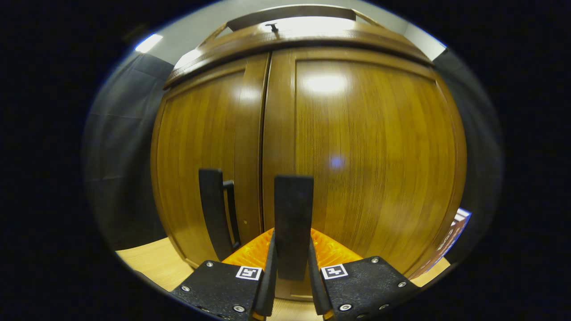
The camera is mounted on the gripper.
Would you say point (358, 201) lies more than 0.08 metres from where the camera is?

Yes

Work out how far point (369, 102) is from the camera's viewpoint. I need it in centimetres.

Approx. 12.3 centimetres

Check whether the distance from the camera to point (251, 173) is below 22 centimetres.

Yes

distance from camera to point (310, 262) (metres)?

Approx. 0.077 metres

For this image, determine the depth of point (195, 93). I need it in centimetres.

Approx. 17.3 centimetres

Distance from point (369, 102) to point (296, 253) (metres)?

Approx. 0.186 metres

